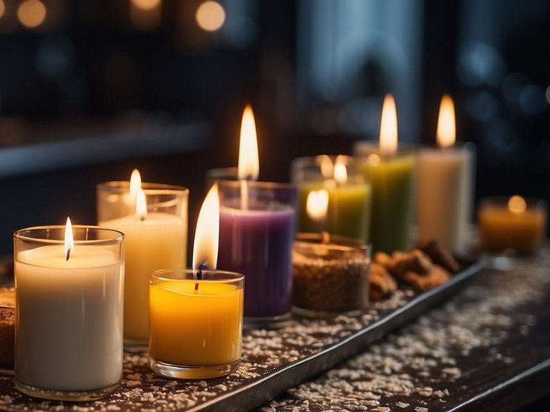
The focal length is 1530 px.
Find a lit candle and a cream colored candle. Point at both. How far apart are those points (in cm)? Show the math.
Lit candle: at (258, 233), depth ≈ 120.7 cm
Cream colored candle: at (69, 311), depth ≈ 100.3 cm
Offset in the image plane ≈ 15.1 cm
Depth offset = 120.7 − 100.3 = 20.4 cm
Straight-line distance = √(offset in the image plane² + depth offset²) = √(15.1² + 20.4²) = 25.4 cm
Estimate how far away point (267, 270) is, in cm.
121.2
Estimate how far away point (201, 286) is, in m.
1.071
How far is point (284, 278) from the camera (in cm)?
121.8
